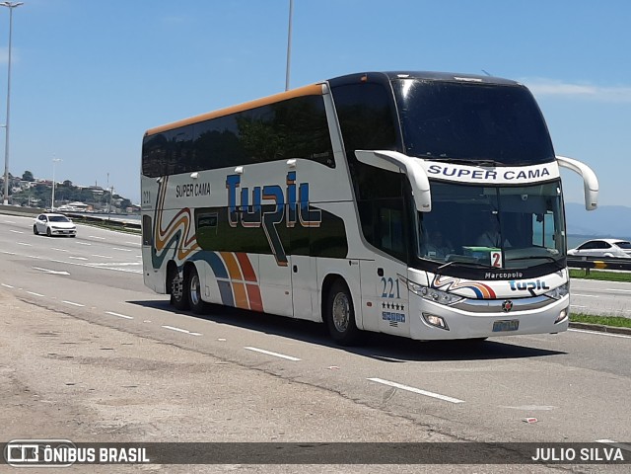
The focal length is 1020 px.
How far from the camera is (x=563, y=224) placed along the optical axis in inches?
588

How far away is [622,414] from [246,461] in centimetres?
408

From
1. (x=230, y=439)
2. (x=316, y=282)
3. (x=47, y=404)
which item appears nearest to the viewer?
(x=230, y=439)

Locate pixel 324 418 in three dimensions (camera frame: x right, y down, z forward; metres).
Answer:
(0.09, 1.71, 9.66)

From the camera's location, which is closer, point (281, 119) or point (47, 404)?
point (47, 404)

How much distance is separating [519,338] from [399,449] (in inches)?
377

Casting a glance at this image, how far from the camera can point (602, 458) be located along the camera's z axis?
7969mm

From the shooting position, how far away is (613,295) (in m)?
31.1

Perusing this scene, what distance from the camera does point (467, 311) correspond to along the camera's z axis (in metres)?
14.0

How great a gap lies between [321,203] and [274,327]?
388 cm

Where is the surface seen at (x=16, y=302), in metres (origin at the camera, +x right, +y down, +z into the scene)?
(-6.84, 1.50, 23.36)

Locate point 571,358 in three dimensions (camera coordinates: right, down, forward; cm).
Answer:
(361, 172, 1443)

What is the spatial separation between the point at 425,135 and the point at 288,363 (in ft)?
12.2

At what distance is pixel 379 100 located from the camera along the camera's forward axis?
14.8 metres

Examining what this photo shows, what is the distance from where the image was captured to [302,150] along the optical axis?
17109 millimetres

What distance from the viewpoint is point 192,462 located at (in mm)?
7828

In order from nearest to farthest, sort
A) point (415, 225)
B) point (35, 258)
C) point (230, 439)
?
point (230, 439)
point (415, 225)
point (35, 258)

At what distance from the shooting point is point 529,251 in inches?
571

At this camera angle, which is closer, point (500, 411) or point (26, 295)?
point (500, 411)

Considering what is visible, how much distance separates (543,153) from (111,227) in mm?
62302

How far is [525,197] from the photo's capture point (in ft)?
47.9

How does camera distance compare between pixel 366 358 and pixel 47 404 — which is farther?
pixel 366 358

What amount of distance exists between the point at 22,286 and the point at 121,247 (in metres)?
25.4
